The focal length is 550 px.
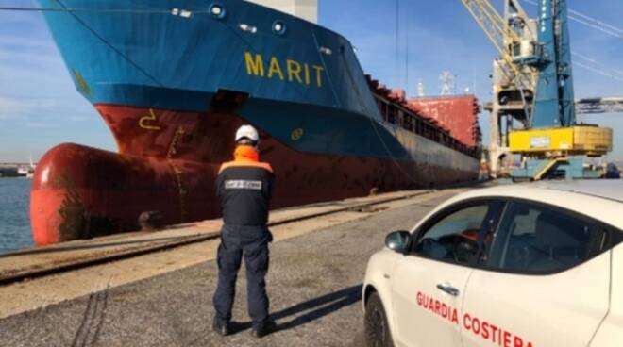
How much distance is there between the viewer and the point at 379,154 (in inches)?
857

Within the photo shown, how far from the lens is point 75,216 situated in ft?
37.4

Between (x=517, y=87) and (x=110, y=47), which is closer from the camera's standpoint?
(x=110, y=47)

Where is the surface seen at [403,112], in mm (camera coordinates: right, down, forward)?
(4532, -2998, 27297)

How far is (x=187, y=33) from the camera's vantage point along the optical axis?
1372cm

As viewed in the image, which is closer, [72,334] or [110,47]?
[72,334]

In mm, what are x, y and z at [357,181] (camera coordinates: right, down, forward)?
(1670, 293, 20219)

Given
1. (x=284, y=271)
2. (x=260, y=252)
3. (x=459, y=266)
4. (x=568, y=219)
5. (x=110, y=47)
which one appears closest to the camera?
(x=568, y=219)

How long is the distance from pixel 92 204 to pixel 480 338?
34.3ft

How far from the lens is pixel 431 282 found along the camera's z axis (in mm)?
3189

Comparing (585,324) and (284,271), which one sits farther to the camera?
(284,271)

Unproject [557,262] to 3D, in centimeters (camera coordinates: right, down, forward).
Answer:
(108, 39, 244)

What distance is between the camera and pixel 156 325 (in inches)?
189

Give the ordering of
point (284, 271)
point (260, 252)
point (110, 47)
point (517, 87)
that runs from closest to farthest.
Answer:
1. point (260, 252)
2. point (284, 271)
3. point (110, 47)
4. point (517, 87)

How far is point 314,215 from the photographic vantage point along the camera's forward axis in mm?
13703

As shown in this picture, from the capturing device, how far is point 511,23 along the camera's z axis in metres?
55.8

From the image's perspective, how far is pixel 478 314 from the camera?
2.66 metres

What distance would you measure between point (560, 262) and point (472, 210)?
1.01m

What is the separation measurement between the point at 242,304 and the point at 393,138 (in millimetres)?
18283

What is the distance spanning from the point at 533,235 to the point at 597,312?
0.72m

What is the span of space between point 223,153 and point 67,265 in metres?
8.04

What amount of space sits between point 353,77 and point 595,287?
17.1 metres

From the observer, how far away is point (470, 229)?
136 inches
